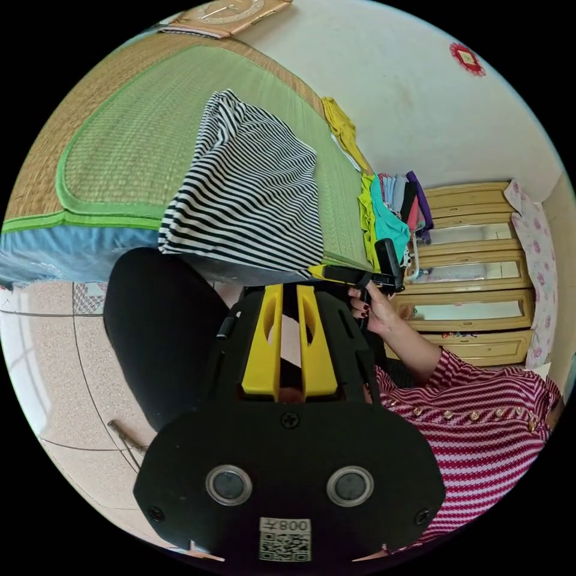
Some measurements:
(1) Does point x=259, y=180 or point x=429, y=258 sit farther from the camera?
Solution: Ranking point x=259, y=180 and point x=429, y=258 by depth, the farther comes out as point x=429, y=258.
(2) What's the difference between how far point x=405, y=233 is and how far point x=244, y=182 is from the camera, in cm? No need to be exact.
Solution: Taking point x=244, y=182 as the reference, point x=405, y=233 is farther away by 84 centimetres.
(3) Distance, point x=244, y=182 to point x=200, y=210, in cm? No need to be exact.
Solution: Point x=244, y=182 and point x=200, y=210 are 12 centimetres apart.
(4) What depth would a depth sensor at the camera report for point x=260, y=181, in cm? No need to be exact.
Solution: Measured from the camera, point x=260, y=181 is 32 centimetres away.
